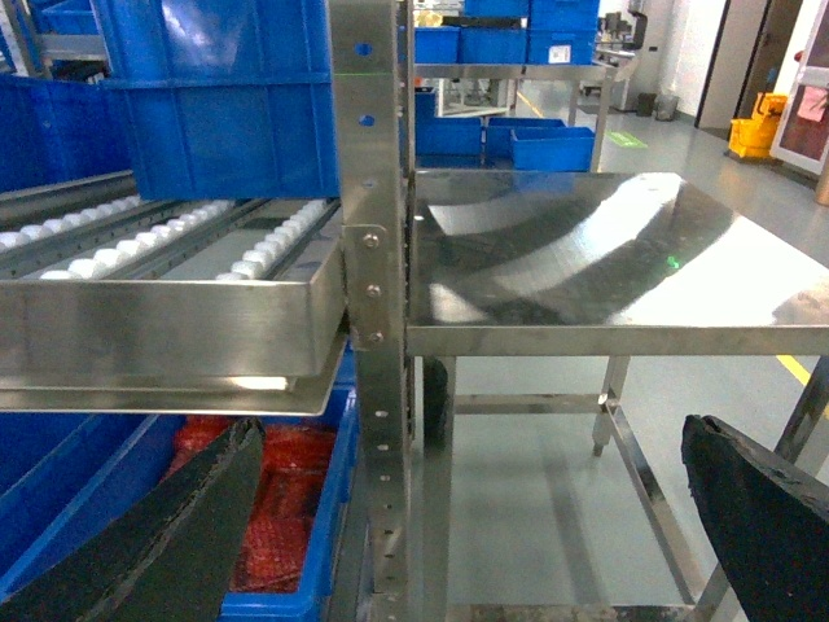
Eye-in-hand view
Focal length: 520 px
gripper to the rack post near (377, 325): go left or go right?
left
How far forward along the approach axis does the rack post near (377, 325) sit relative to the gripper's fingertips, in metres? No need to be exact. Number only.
0.35
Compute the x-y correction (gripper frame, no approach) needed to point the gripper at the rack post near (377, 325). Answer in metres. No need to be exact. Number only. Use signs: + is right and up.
-0.06, -0.18
